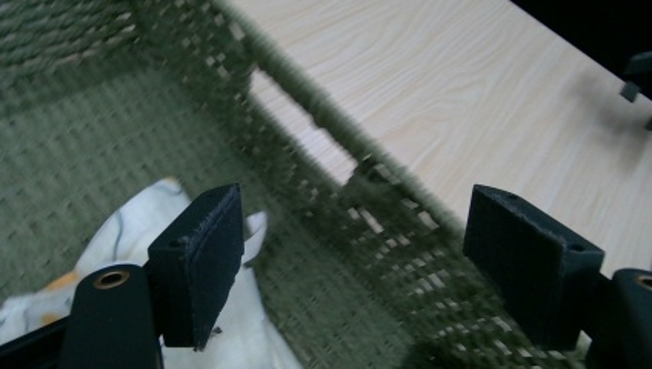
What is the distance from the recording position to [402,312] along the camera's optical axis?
0.712 feet

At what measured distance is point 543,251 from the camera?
0.234 feet

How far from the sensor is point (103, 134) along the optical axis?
24.3 cm

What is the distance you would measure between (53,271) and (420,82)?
14.07 inches

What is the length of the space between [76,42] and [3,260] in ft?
0.551

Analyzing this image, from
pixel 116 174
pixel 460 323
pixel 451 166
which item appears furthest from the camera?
pixel 451 166

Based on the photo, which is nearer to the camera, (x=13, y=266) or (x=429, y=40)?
(x=13, y=266)

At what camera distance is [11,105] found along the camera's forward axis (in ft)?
0.778

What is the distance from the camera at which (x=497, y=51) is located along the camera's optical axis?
0.443 m

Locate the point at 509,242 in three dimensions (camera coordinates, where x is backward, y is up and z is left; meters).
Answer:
(-0.083, -0.014, -0.046)

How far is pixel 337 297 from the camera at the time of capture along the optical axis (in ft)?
0.745

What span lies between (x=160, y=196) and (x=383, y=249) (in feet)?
0.452

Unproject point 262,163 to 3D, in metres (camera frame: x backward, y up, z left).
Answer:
(-0.245, 0.015, 0.047)

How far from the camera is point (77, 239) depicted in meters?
0.206

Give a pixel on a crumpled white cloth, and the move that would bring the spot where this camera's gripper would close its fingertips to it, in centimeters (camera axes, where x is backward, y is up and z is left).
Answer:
[126, 223], offset (-7.2, -1.4, 12.1)

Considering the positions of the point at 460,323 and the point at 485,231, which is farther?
the point at 460,323

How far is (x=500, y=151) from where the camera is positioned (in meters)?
0.344

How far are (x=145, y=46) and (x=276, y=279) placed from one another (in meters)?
0.227
